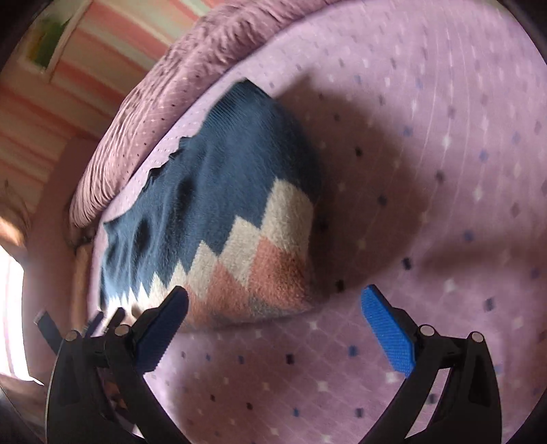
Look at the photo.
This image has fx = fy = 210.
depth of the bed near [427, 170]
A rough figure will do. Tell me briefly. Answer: Around 122 mm.
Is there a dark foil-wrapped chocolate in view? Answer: No
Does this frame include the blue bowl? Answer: No
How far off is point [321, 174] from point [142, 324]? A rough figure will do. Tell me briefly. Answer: Just about 169 mm.
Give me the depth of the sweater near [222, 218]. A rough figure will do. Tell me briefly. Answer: 176 mm from the camera.
